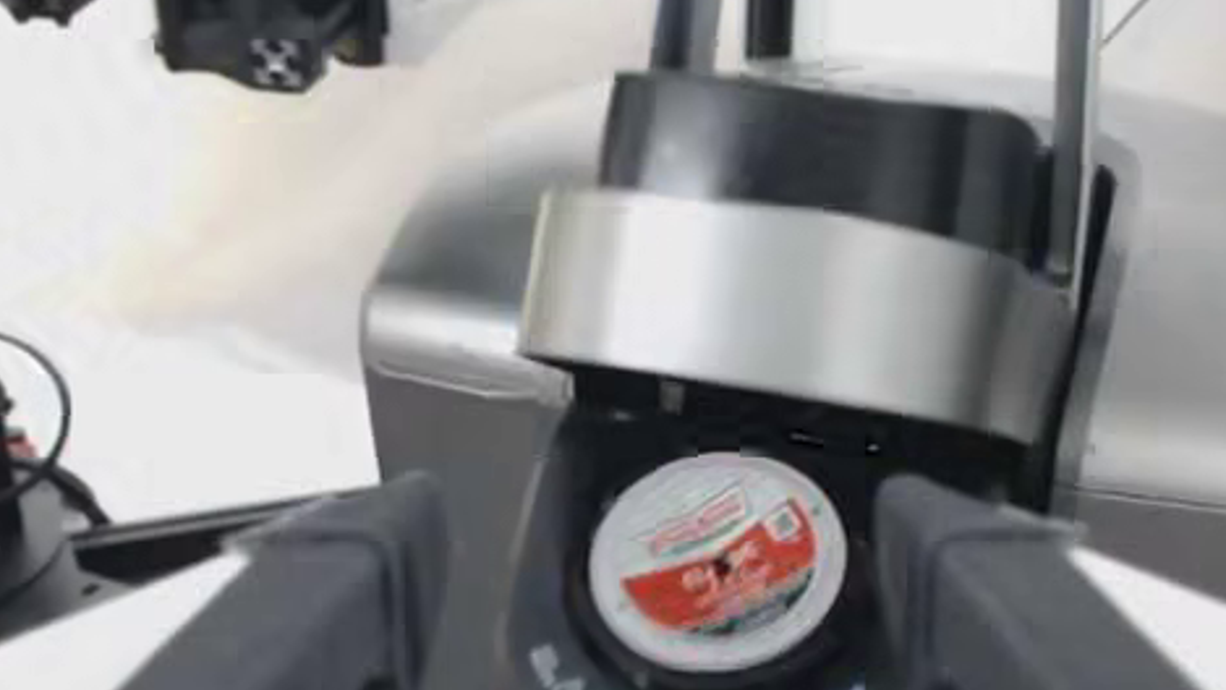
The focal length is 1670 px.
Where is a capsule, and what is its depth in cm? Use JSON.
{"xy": [712, 558], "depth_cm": 30.4}
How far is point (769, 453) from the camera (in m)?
0.32
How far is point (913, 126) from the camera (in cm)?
30.9
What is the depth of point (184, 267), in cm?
99.7
